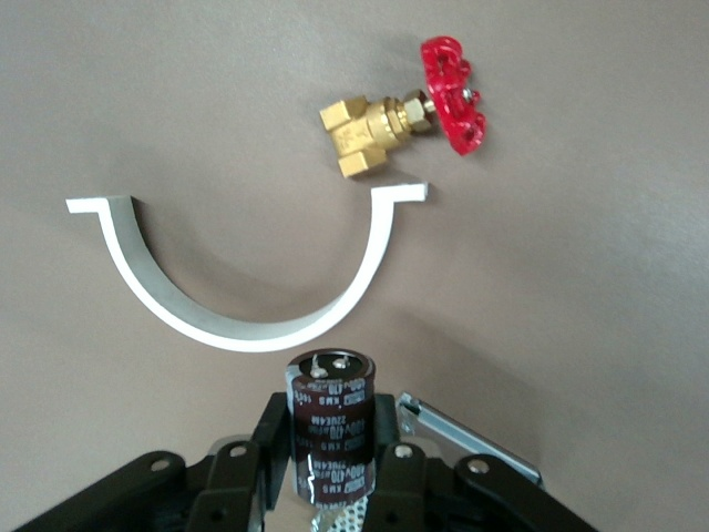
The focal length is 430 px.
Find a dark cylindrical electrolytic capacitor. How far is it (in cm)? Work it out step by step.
Pixel: (329, 423)
Opposite edges: (330, 348), (330, 507)
Size in the image = 507 - 348 = 159 px
Actual size ~ 5.2 cm
Distance from the camera = focal length * actual size / size in the image = 430 * 5.2 / 159 = 14.1 cm
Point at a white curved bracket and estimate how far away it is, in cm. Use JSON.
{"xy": [242, 335], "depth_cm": 25.1}
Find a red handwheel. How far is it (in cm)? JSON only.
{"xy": [449, 93], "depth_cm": 17.5}
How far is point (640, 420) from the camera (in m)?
0.246
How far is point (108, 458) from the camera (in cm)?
31.9
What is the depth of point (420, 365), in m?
0.258
